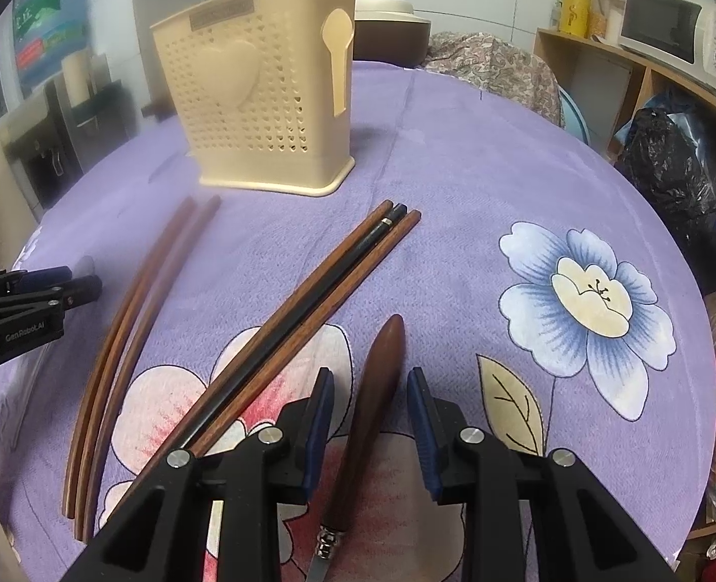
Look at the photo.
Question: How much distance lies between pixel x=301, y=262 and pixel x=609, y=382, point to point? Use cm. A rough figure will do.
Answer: 18 cm

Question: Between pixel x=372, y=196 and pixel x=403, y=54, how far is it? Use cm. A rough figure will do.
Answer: 60 cm

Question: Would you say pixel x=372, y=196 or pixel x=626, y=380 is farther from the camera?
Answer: Pixel x=372, y=196

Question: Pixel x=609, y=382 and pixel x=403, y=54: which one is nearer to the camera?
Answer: Pixel x=609, y=382

